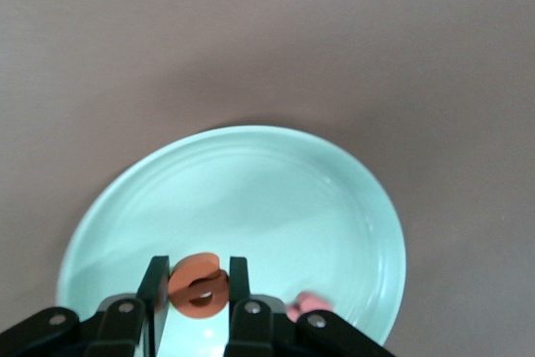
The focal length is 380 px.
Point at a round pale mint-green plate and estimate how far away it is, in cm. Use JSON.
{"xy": [276, 197], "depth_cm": 22.2}
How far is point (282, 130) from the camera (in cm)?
19.8
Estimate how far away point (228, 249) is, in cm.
22.5
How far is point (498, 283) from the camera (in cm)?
26.8
